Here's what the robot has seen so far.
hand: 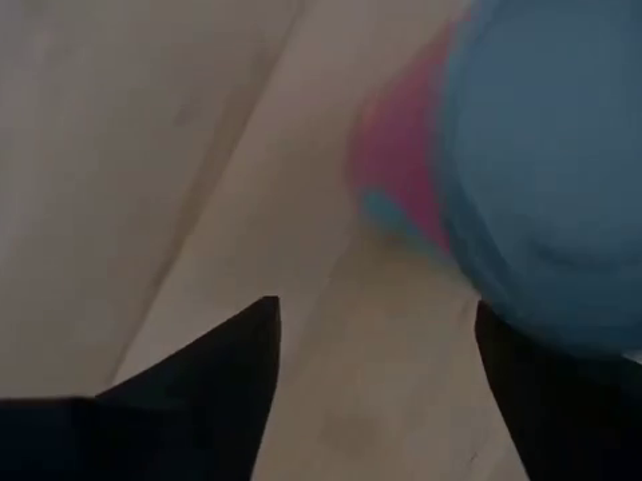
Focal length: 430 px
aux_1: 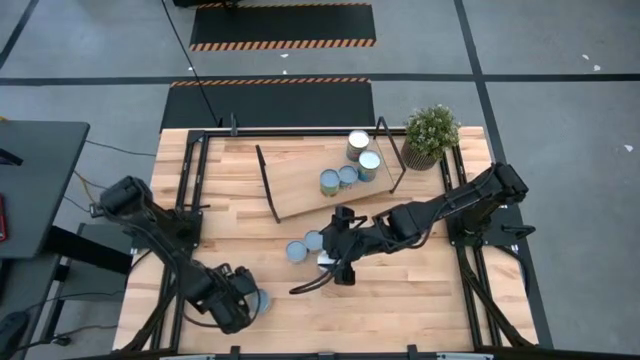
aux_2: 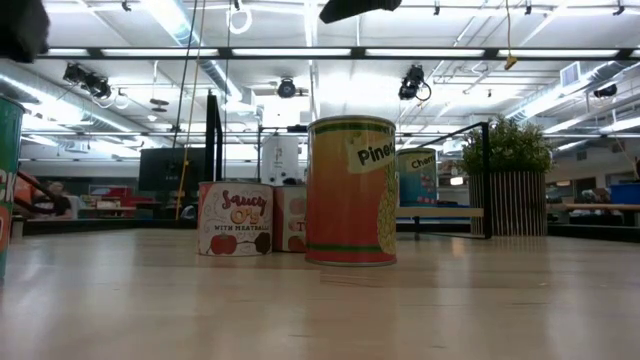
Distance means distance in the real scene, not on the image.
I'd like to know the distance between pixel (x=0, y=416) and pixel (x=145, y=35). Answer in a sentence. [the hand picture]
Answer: Between pixel (x=0, y=416) and pixel (x=145, y=35), the distance is 12 cm.
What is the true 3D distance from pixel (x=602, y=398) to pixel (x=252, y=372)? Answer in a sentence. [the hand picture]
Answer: Measured in 3D, the distance from pixel (x=602, y=398) to pixel (x=252, y=372) is 6 cm.
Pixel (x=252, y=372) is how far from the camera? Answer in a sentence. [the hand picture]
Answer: The distance between the lens and pixel (x=252, y=372) is 8 cm.
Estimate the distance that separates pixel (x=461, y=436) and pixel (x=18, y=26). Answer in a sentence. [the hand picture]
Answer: The distance separating pixel (x=461, y=436) and pixel (x=18, y=26) is roughly 19 cm.
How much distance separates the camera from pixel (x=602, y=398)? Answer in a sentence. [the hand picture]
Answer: Pixel (x=602, y=398) is at a depth of 6 cm.
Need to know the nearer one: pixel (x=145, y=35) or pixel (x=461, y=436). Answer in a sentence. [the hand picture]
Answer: For pixel (x=145, y=35) versus pixel (x=461, y=436), closer to the camera is pixel (x=145, y=35).
